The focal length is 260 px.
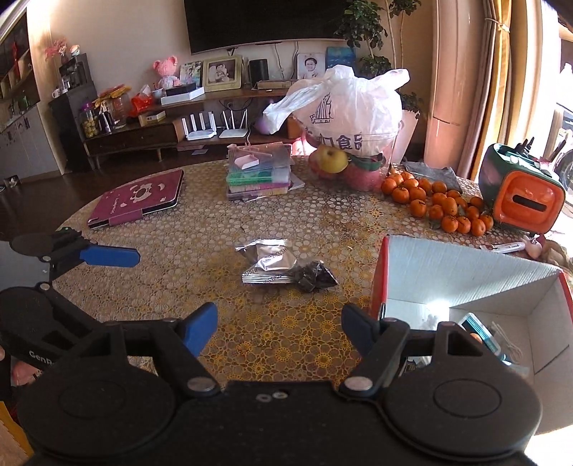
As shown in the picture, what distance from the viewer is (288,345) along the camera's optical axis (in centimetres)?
30.6

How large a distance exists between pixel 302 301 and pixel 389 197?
0.314 m

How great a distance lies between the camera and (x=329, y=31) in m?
1.292

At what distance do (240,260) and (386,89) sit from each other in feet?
1.363

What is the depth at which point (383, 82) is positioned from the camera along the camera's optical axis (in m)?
0.440

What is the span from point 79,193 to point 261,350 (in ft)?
7.961

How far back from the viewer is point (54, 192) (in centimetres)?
200.8

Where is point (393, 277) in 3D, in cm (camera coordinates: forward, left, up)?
(31.0, -14.0, -4.1)

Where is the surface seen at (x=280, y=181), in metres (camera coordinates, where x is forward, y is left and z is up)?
(0.525, 0.000, 0.126)

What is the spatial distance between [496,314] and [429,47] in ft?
5.374

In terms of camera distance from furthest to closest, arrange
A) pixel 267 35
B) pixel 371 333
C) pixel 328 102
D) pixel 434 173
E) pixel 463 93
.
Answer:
1. pixel 267 35
2. pixel 463 93
3. pixel 434 173
4. pixel 328 102
5. pixel 371 333

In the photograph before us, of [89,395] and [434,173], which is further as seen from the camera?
[434,173]

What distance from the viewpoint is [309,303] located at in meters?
0.349

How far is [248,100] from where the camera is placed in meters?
1.737

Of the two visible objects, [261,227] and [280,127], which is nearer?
[261,227]

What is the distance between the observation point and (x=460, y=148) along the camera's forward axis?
1246mm

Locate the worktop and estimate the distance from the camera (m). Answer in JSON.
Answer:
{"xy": [215, 222], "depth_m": 0.498}

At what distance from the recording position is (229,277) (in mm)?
393
